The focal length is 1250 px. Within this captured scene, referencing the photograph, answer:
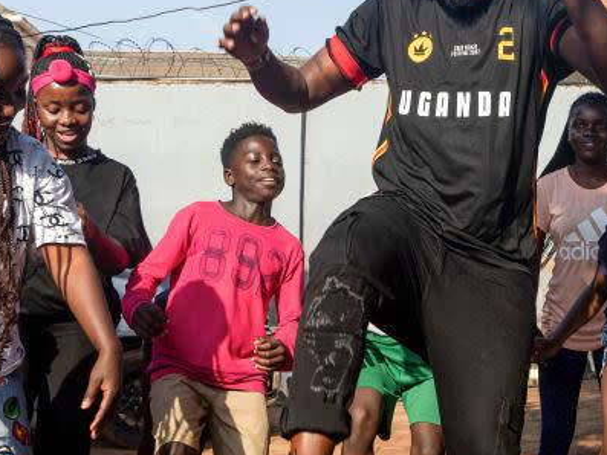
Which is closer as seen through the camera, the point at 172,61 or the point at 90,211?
the point at 90,211

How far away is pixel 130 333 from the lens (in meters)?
9.38

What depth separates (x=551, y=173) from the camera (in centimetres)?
590

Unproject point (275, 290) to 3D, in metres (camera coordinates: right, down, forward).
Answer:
(-0.10, 0.24, 4.80)

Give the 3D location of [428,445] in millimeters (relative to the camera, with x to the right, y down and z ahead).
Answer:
(472, 822, 4669)

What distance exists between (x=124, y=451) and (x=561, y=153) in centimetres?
603

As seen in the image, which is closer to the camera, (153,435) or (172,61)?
(153,435)

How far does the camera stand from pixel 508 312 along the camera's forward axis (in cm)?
320

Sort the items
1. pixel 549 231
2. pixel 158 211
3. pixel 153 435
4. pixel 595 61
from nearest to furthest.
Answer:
pixel 595 61 → pixel 153 435 → pixel 549 231 → pixel 158 211

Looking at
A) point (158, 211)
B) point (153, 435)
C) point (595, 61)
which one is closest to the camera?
point (595, 61)

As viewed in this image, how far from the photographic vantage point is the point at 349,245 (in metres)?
2.97

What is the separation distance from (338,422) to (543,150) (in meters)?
16.7

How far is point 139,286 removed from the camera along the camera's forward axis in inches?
177

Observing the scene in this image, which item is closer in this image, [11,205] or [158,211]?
[11,205]

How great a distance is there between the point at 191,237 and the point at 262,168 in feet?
1.24

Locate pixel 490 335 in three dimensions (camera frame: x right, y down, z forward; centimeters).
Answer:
(47, 27, 315)

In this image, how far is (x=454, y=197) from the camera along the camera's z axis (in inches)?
128

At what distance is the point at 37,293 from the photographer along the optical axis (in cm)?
439

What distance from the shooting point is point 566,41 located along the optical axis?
336 cm

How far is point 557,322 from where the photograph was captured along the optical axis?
5.52 meters

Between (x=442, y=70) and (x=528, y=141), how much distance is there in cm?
30

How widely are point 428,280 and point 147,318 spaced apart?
1466mm

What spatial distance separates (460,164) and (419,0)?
559 millimetres
